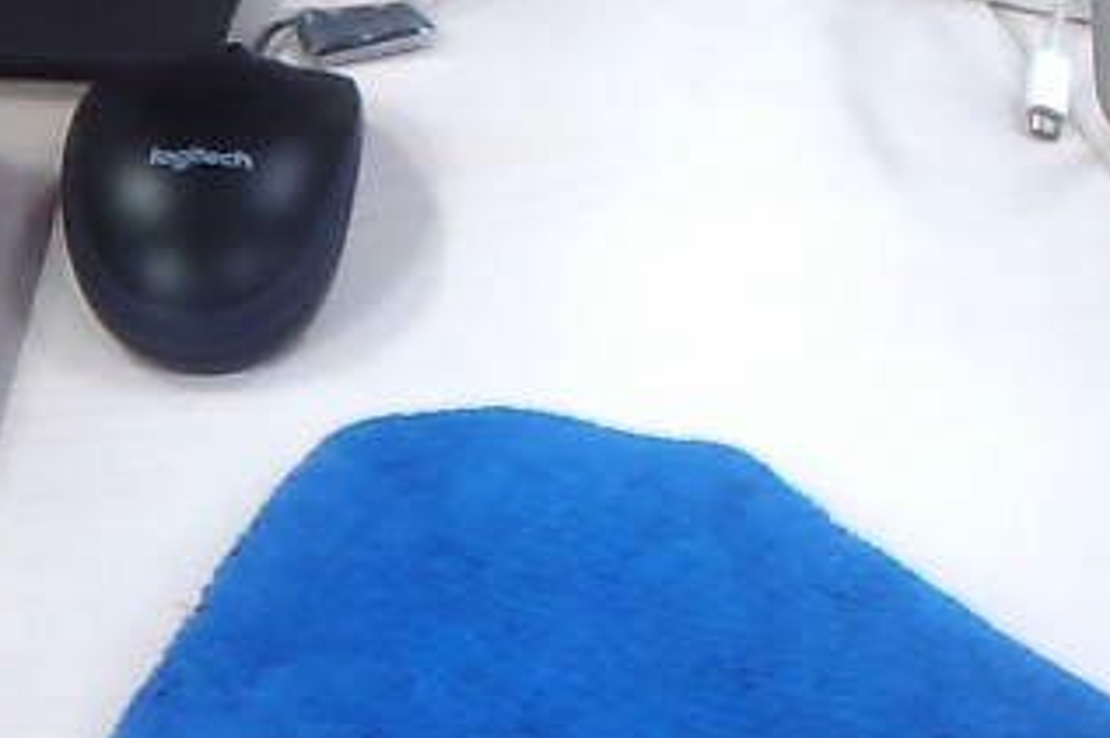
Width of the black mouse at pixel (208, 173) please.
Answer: 5.8 centimeters.
